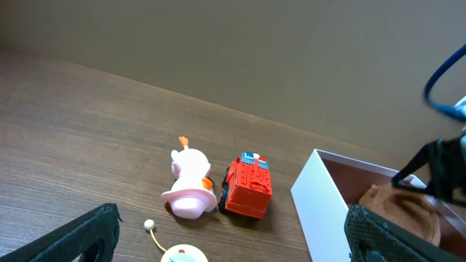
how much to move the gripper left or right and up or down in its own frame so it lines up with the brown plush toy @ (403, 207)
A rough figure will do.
0.24m to the right, 0.17m down.

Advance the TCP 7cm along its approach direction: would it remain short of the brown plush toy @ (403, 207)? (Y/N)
Y

